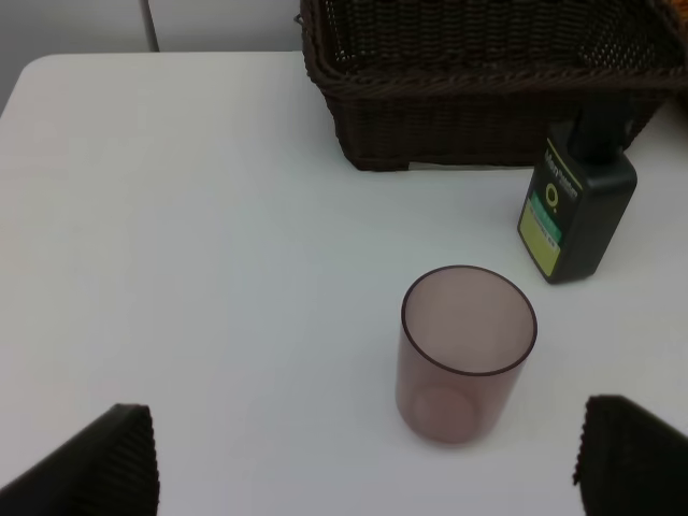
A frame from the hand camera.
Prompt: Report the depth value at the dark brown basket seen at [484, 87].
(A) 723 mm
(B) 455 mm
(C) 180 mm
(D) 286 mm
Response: B

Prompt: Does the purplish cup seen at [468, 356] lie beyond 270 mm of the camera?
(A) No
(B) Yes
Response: B

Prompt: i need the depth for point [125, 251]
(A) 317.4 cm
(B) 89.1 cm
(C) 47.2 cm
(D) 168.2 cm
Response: C

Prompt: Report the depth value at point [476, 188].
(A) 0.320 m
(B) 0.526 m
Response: B

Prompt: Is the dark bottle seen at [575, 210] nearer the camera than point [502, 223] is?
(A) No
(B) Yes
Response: B

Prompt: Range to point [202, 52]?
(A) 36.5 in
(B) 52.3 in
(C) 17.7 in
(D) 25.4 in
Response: D

